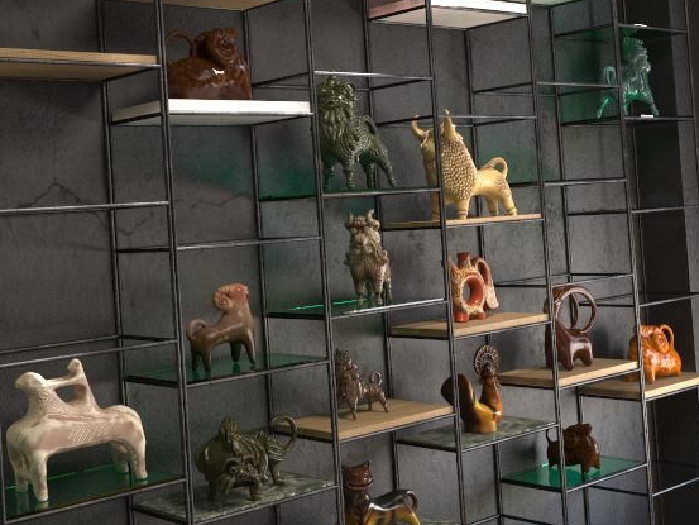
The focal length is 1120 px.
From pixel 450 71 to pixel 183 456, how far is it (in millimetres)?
1759

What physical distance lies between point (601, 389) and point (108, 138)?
2.22 meters

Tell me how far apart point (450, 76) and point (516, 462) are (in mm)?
1370

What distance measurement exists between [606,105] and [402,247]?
1305 mm

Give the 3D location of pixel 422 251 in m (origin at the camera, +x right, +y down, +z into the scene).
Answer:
(0.24, -0.04, 3.74)

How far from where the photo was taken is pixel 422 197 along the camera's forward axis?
3.74 meters

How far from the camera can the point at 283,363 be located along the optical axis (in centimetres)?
298

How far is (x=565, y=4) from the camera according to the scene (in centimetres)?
420

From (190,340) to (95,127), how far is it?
610mm

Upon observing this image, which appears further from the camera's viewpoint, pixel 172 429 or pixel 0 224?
pixel 172 429

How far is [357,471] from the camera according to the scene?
3.24 m

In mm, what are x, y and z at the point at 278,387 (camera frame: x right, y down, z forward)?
(-209, 365, 3293)

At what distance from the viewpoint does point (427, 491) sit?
147 inches

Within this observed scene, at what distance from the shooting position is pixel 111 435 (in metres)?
2.65

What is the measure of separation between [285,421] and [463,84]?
1367 millimetres

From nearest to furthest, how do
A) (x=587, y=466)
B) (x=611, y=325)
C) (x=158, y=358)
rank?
1. (x=158, y=358)
2. (x=587, y=466)
3. (x=611, y=325)

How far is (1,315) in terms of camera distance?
2675 millimetres

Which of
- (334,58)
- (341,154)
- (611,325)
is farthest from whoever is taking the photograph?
(611,325)

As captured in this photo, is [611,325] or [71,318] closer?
[71,318]

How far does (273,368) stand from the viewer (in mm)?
2937

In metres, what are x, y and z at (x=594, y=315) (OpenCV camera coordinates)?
(0.86, 0.18, 4.08)

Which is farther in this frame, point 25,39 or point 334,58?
point 334,58

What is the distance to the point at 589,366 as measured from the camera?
160 inches
